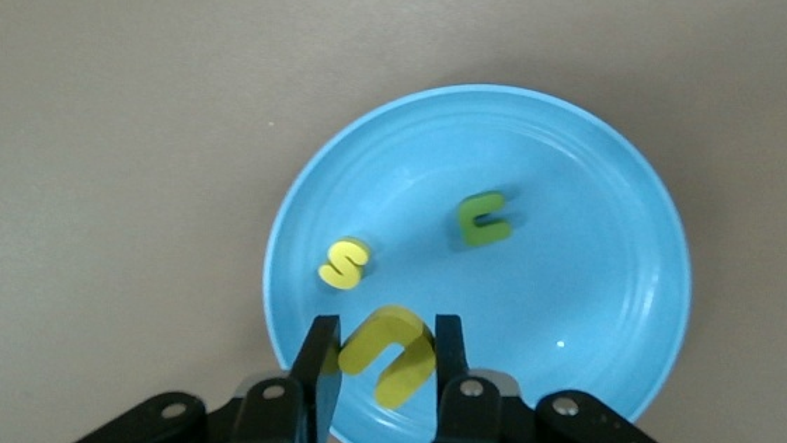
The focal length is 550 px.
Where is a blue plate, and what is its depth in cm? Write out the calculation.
Pixel: (575, 303)
Opposite edges: (281, 207), (690, 272)
Apparent span = √((690 - 281)² + (272 - 207)²) = 414 px
Actual span ≈ 18.7 cm
Depth = focal length × actual span / apparent span = 550 × 18.7 / 414 = 24.8 cm
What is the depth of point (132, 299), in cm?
27.8
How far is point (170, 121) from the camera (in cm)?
26.5
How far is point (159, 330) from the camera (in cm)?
28.1
